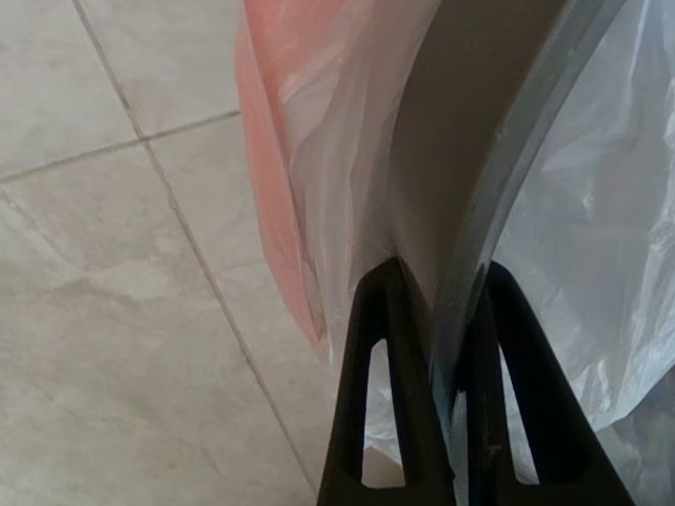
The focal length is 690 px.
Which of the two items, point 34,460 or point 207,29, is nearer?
point 207,29

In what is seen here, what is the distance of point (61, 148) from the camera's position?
0.40 meters

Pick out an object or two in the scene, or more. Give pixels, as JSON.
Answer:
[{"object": "grey ring", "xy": [513, 121]}]

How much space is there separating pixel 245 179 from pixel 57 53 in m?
0.12

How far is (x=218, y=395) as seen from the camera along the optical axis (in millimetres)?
507

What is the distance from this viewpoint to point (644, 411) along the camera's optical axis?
19.7cm

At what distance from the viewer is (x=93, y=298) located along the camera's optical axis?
45.4 cm

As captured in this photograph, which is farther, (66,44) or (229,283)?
(229,283)

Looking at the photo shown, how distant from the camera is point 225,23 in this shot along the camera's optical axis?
36.4 cm

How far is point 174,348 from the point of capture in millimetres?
481

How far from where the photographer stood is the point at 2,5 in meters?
0.35

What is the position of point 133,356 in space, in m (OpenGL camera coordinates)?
(-0.143, -0.073, -0.482)

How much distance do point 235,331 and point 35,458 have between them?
0.659 feet

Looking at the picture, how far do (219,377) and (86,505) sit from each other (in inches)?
7.17

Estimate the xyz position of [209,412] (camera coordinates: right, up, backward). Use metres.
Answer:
(-0.098, -0.123, -0.517)

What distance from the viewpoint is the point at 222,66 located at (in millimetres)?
376

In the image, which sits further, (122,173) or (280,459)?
(280,459)

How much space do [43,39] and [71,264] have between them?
140 mm
